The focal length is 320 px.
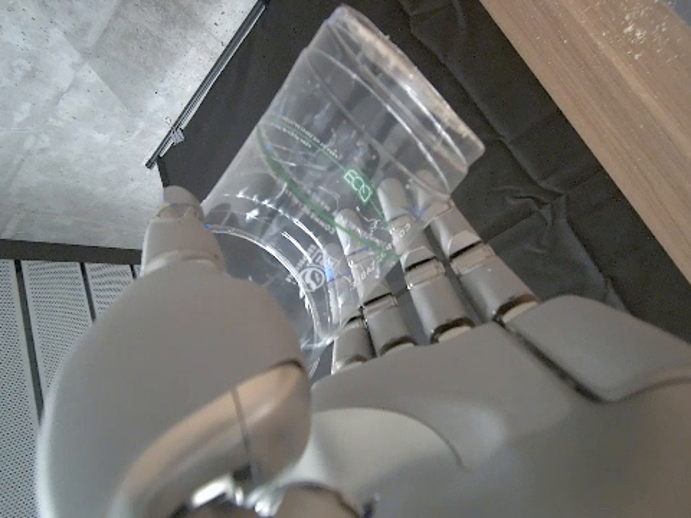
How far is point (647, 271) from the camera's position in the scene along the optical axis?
415mm

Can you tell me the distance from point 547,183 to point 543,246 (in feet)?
0.286

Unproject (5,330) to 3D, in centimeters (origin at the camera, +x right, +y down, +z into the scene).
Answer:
(-111.6, 21.5, 104.1)

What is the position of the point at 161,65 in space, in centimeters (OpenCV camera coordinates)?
(-51.9, -50.2, 91.6)

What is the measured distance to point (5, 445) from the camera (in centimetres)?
91.7

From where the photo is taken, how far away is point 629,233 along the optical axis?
1.399ft

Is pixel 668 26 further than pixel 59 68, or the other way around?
pixel 59 68

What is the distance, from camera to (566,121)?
47.4 centimetres

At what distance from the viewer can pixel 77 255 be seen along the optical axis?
1.339 metres

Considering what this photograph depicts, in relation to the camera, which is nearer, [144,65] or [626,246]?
[626,246]

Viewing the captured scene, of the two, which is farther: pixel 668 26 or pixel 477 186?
pixel 477 186

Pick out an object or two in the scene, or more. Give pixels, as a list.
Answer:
- container (337, 173)

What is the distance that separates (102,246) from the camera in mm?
1436

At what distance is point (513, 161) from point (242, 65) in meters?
0.729

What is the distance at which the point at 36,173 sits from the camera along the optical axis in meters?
1.018

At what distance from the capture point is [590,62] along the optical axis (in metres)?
0.345

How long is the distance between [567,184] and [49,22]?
3.628 ft

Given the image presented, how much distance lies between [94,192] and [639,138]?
1.489 metres
